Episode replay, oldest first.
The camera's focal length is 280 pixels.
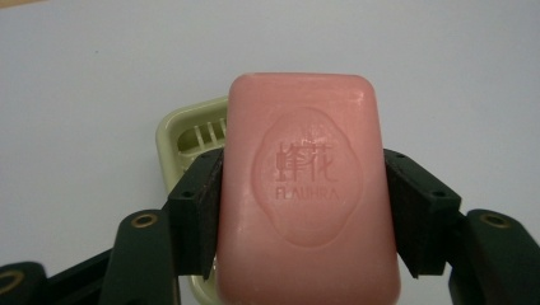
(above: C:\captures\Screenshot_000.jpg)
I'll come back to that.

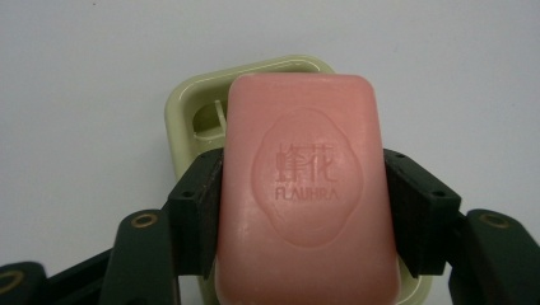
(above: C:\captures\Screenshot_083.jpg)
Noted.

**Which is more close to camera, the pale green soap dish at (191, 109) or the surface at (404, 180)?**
surface at (404, 180)

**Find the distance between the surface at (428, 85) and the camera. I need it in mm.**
177

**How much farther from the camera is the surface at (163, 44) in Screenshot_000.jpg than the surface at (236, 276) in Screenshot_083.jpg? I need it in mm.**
178

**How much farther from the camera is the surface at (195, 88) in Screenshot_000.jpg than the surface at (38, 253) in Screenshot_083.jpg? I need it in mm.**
99

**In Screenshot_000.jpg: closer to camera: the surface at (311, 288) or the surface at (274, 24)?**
surface at (311, 288)

